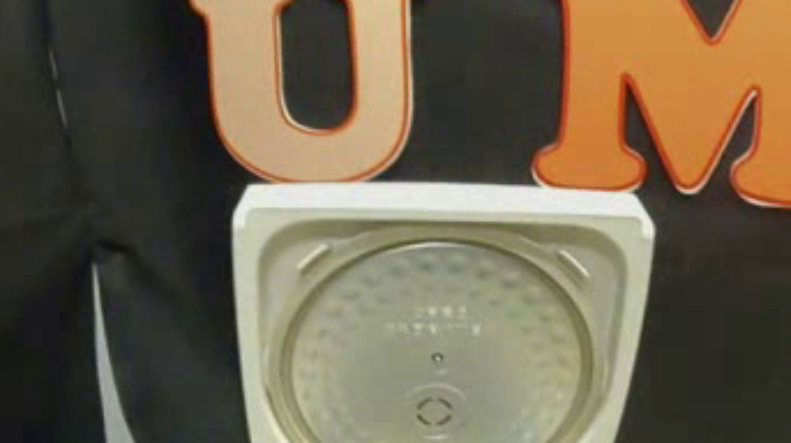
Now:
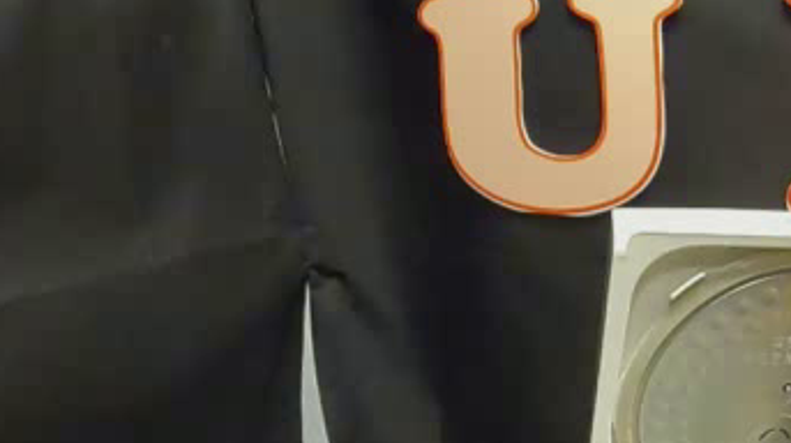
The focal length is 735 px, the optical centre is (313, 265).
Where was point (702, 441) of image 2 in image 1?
[358, 409]
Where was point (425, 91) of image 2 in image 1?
[197, 70]
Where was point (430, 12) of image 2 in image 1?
out of view
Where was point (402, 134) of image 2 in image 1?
[182, 112]
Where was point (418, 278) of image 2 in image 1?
[196, 252]
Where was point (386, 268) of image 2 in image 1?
[165, 243]
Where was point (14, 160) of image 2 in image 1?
out of view
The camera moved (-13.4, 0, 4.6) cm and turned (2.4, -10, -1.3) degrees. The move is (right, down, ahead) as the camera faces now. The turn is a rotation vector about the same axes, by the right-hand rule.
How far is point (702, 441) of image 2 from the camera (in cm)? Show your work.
Match in image 1: (358, 409)
Lens distortion: too large to triangulate
Depth: about 39.6 cm
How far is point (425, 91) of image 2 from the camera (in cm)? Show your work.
Match in image 1: (197, 70)
Lens distortion: too large to triangulate
Depth: about 95.1 cm
